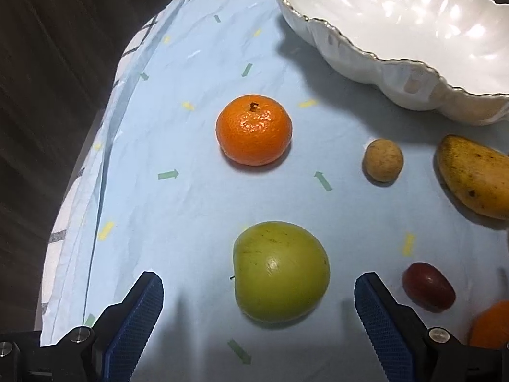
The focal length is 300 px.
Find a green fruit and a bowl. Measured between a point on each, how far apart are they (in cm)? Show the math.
Green fruit: pixel (281, 262), depth: about 11.8 cm
Bowl: pixel (406, 28), depth: about 25.2 cm
Gap in the image plane: about 25.8 cm
Depth gap = 25.2 - 11.8 = 13.4 cm
Total distance = sqrt(gap in the image plane^2 + depth gap^2) = sqrt(25.8^2 + 13.4^2) = 29.1 cm
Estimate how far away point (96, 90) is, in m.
0.73
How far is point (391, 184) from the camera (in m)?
0.18
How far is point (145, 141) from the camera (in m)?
0.21
